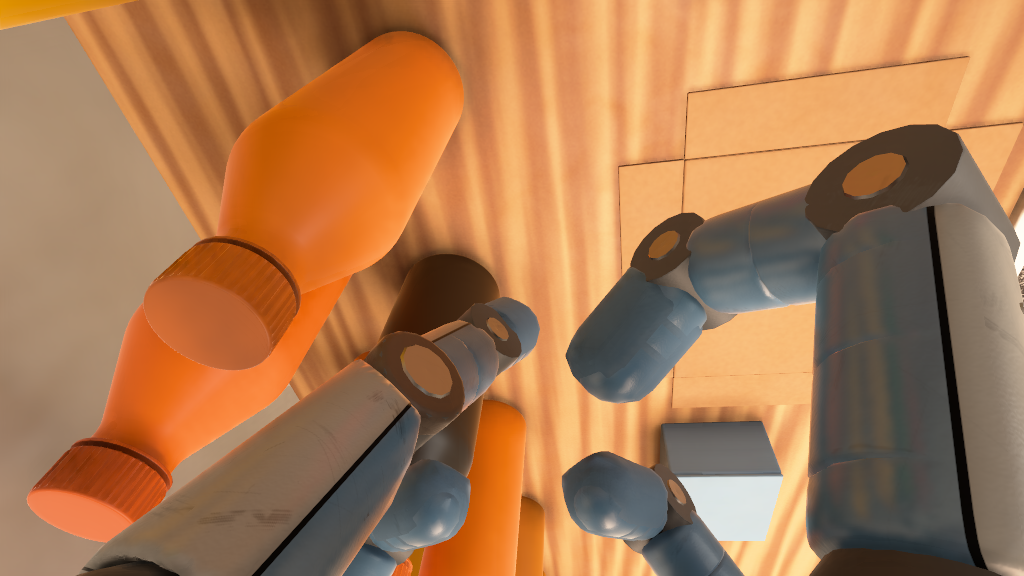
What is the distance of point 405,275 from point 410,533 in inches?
12.44

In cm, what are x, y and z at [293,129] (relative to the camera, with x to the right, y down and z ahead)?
(-8.0, -5.8, 18.2)

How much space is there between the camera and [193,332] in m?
0.147

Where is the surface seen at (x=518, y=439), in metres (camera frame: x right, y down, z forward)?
(0.007, 0.152, 0.498)

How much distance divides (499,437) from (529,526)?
0.605 feet

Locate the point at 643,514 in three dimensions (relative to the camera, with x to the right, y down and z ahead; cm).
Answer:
(3.6, 6.2, 13.6)

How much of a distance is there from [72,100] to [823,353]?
2.629 feet

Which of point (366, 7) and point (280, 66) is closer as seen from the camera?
point (366, 7)

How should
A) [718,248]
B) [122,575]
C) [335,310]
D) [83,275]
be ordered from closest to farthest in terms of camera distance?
[122,575]
[718,248]
[335,310]
[83,275]

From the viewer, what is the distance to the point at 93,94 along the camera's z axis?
2.019 feet

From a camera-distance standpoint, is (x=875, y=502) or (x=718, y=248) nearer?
(x=875, y=502)

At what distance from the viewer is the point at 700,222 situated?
10.6 cm

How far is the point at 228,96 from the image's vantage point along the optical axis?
1.145ft

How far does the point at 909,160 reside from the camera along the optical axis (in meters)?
0.073

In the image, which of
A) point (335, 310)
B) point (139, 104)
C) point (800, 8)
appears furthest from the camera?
point (335, 310)

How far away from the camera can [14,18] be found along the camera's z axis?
6.68 inches

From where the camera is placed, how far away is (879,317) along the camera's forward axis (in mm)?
62

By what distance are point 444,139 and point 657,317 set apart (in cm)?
20.8

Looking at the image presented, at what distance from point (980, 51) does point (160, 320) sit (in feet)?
1.420

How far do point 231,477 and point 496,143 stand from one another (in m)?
0.318

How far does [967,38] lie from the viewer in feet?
0.951

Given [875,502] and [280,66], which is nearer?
[875,502]

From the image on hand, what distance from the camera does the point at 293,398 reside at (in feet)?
3.181
